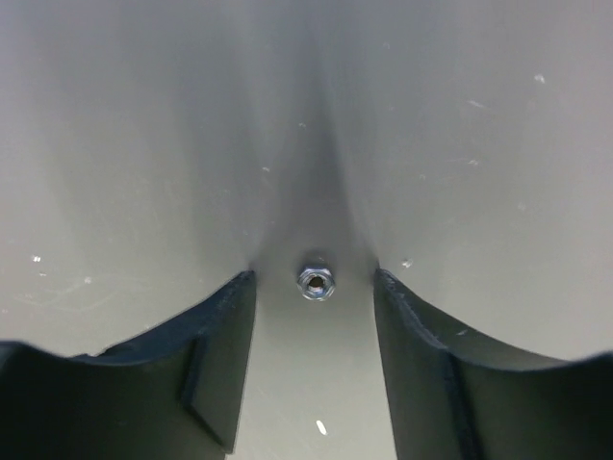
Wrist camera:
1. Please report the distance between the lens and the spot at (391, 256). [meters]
Roughly 0.148m from the viewpoint.
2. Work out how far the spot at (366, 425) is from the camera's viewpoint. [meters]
0.175m from the camera.
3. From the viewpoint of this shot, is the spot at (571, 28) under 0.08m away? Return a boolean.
False
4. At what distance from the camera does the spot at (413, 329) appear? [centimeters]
I'd estimate 8.7cm.
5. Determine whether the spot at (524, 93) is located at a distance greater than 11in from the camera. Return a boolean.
False
